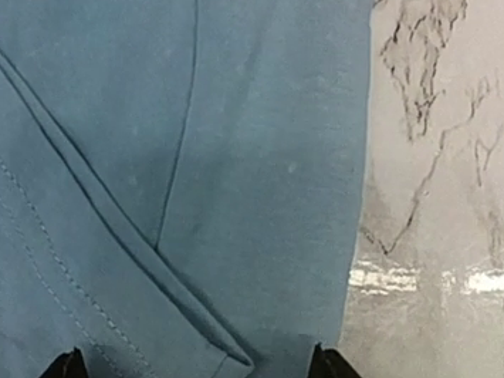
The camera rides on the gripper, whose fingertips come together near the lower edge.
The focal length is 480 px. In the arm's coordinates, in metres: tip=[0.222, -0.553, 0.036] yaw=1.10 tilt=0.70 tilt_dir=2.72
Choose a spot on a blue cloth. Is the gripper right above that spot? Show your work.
Blue cloth: pixel (81, 132)
Spot straight below the gripper: (199, 368)
Error right in the image ≈ -0.029 m
Error up in the image ≈ 0.057 m
Image right, in the arm's axes = (cos(yaw), sin(yaw)) = (cos(1.10), sin(1.10)) = (0.454, 0.891)
Image up, in the arm's axes = (-sin(yaw), cos(yaw)) = (-0.891, 0.454)
Move = error right · image right + error up · image up = -0.029 · (0.454, 0.891) + 0.057 · (-0.891, 0.454) = (-0.064, 0.000) m
New position = tip + move = (0.222, -0.553) + (-0.064, 0.000) = (0.158, -0.553) m
Length of the move = √((-0.064)² + 0.000²) = 0.064 m
Lined up (within 0.02 m)? 0.064 ≥ 0.02, so no
